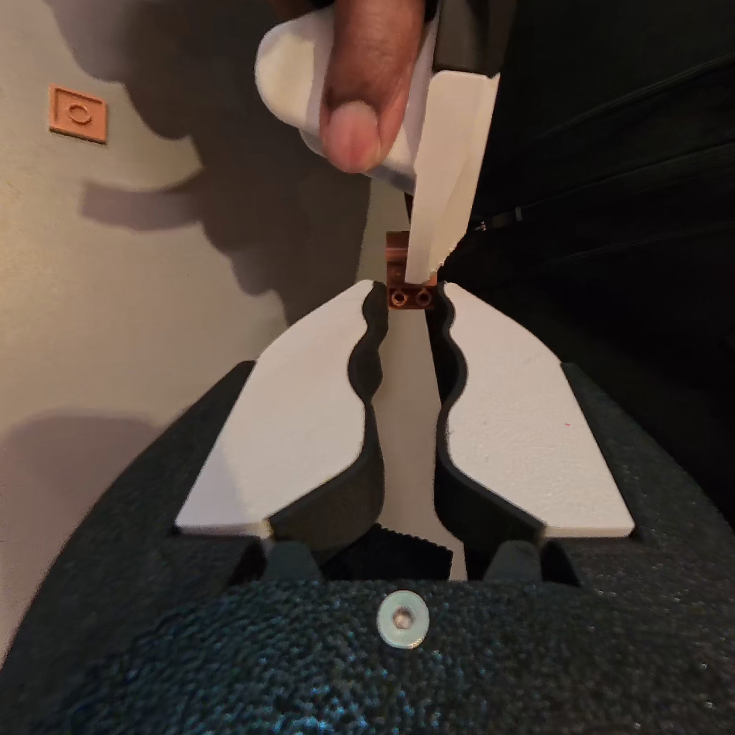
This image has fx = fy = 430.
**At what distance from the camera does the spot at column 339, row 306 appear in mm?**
113 millimeters

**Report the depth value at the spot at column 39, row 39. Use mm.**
151 millimeters

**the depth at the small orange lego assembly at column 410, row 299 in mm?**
137 millimeters

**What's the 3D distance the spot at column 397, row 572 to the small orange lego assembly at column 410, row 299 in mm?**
170 millimeters

